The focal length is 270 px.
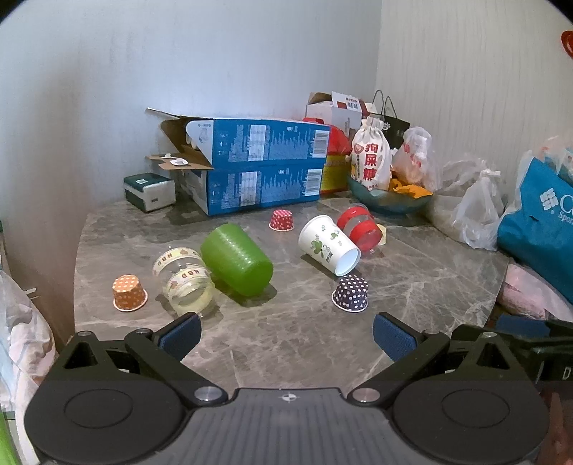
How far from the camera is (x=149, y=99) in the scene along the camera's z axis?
1.772ft

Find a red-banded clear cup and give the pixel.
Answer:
[360,229]

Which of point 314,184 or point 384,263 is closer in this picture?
point 384,263

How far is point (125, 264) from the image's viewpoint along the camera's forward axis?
0.369m

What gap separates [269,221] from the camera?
1.812 ft

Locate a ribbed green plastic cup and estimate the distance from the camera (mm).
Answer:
(236, 263), 314 mm

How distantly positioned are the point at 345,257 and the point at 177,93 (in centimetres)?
60.8

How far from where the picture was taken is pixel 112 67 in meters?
0.429

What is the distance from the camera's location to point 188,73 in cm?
56.4

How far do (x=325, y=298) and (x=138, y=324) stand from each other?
0.239 m

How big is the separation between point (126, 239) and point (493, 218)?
82.9 centimetres

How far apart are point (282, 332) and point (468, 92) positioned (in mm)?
1053

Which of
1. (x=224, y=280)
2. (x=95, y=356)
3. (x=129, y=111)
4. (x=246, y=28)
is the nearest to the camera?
(x=95, y=356)

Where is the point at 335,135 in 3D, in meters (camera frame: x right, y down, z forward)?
(0.134, -0.324, 0.675)

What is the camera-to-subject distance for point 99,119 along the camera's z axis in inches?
18.91

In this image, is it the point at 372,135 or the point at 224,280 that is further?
the point at 372,135

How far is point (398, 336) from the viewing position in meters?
0.110

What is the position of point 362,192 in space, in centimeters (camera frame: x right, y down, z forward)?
(18.7, -15.0, 62.6)

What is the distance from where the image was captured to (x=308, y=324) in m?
0.305
